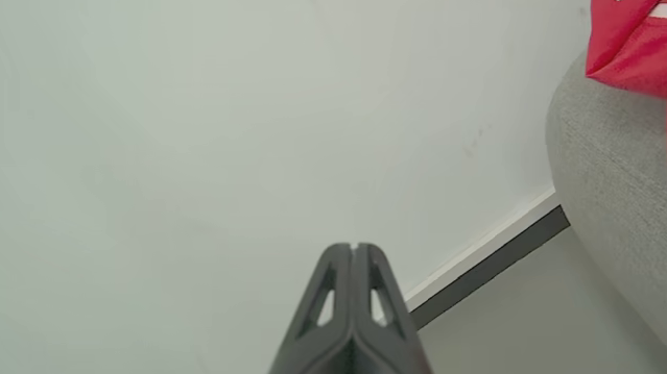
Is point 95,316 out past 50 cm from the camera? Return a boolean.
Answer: True
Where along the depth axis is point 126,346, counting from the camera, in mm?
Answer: 812 mm.
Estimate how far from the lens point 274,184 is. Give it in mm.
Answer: 696 mm.
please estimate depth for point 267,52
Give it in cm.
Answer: 61.9 cm.
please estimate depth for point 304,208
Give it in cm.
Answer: 71.3 cm.
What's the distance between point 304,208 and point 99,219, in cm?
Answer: 27.9 cm.
